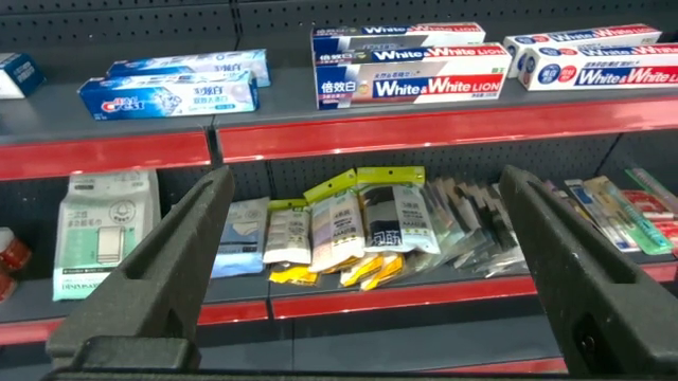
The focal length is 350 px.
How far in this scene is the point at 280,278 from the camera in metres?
0.736

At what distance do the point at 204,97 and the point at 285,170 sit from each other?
0.427 metres

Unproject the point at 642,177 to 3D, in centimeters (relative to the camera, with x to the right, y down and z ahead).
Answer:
(83.7, -3.1, 96.3)

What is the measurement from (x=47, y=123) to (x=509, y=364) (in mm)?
1162

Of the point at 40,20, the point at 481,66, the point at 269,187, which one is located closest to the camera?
the point at 481,66

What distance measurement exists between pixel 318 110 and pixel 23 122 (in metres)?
0.358

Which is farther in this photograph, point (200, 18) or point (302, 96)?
point (200, 18)

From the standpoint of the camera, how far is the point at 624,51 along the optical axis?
0.433 meters

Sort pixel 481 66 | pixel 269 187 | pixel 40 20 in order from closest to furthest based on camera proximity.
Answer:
pixel 481 66, pixel 40 20, pixel 269 187

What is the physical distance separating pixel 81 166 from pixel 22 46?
0.382 m

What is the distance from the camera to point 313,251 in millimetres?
747

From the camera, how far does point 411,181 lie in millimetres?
788

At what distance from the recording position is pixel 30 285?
0.738 metres

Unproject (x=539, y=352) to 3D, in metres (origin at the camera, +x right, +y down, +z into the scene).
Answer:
(0.586, 0.481, 1.016)

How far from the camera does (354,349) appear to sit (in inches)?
40.09

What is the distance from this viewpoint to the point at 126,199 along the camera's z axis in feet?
2.409

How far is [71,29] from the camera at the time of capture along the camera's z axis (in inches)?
23.47

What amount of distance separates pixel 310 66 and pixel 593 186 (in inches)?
33.52

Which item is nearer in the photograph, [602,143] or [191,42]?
[191,42]

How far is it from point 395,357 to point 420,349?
0.076 metres

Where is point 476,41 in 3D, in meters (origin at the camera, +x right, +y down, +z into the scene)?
(0.181, -0.193, 0.459)

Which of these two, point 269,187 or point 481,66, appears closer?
point 481,66

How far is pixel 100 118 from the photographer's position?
42.3cm
